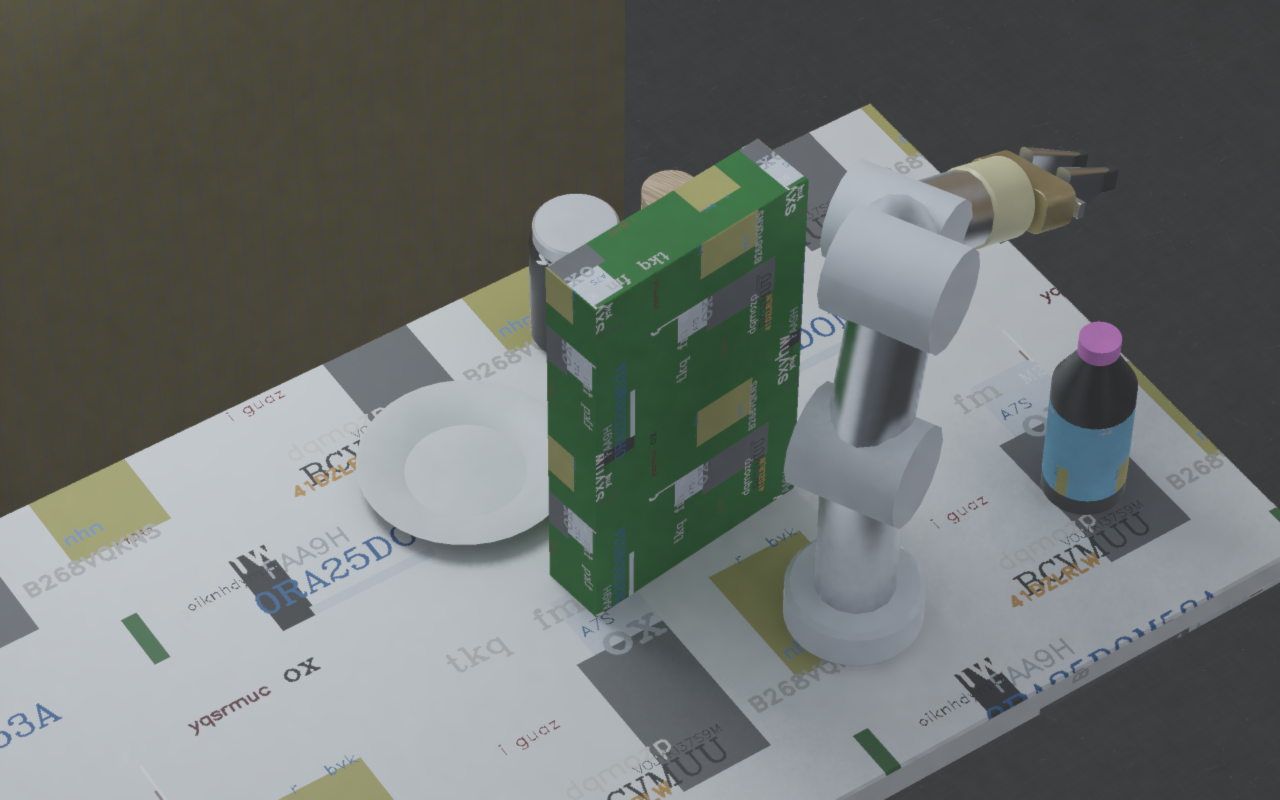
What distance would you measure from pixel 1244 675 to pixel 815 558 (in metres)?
1.124

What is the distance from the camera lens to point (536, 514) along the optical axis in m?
3.212

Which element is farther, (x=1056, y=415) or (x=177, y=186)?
(x=177, y=186)

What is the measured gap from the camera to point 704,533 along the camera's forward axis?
10.493 feet

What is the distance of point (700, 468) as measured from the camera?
123.67 inches

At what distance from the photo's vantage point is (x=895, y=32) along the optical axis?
15.527 feet

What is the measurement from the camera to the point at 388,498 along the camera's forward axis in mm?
3223

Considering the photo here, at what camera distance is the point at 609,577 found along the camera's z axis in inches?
123.80

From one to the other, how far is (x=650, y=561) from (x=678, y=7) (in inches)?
65.81

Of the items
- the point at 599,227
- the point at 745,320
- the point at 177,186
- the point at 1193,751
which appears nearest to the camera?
the point at 745,320

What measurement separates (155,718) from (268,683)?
8.2 cm

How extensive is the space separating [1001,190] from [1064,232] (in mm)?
1345

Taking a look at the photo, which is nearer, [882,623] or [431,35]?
[882,623]

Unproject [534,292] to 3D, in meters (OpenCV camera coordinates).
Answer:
(-0.077, -0.078, 3.294)

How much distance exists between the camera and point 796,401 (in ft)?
10.422

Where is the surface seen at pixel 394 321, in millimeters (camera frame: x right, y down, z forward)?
(-215, -69, 3946)

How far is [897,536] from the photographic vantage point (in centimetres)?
308.9

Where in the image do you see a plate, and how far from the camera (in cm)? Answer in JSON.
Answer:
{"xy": [458, 462], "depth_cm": 325.7}
